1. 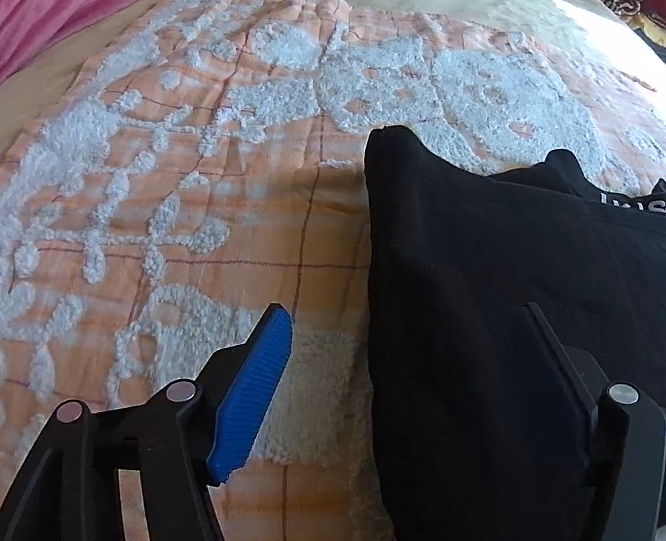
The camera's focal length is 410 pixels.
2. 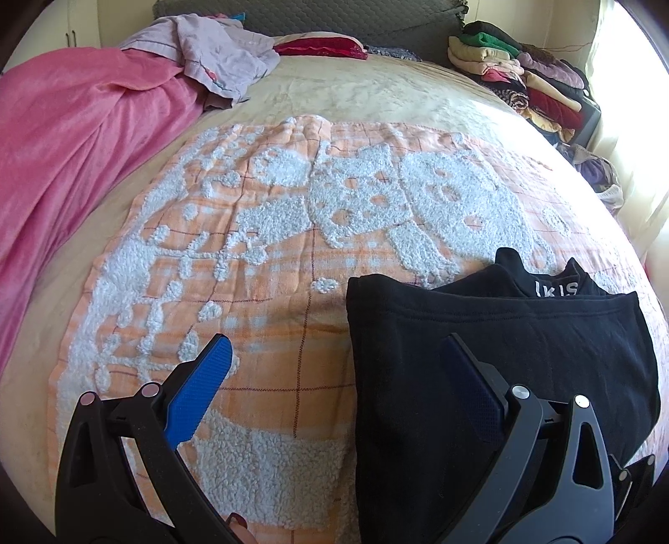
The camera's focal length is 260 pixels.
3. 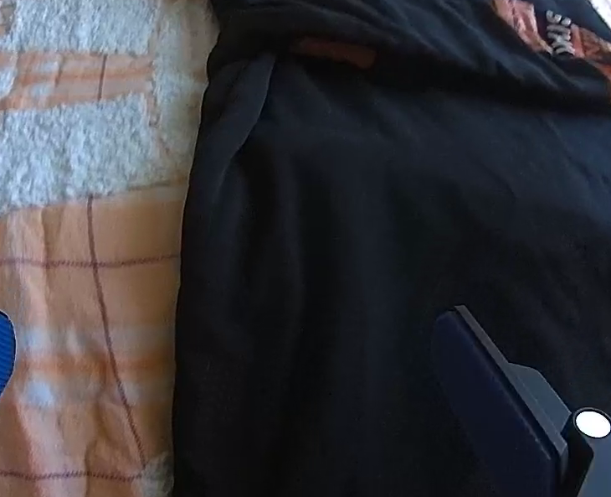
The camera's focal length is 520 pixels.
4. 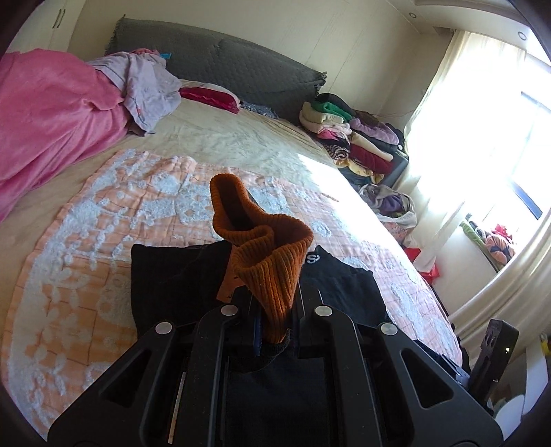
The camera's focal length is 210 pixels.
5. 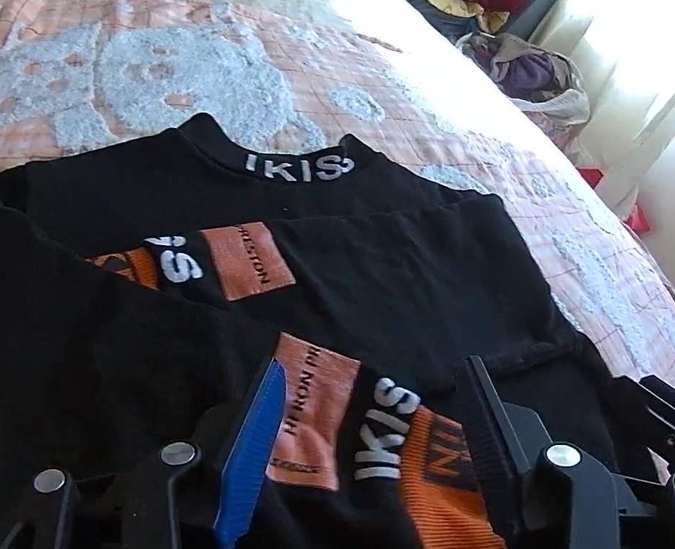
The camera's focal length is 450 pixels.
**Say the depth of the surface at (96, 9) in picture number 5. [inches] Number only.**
15.1

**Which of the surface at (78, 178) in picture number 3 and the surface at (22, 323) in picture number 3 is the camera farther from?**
surface at (78, 178) in picture number 3

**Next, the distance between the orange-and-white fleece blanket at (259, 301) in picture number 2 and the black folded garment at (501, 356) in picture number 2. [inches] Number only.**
6.8

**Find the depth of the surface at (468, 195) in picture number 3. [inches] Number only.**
8.6

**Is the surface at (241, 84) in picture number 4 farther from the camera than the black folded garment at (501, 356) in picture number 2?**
yes

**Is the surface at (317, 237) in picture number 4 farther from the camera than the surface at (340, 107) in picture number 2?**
yes

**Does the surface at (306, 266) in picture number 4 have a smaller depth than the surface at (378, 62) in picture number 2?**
yes

